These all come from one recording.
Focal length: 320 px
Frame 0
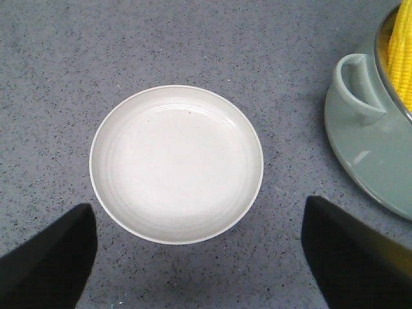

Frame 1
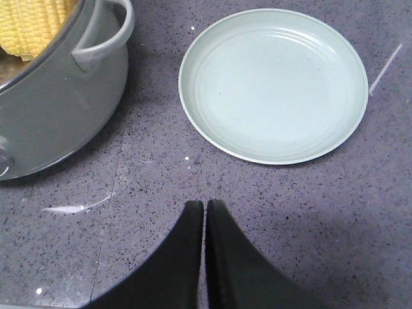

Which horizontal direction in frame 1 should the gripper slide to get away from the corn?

right

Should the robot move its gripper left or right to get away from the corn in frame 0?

left

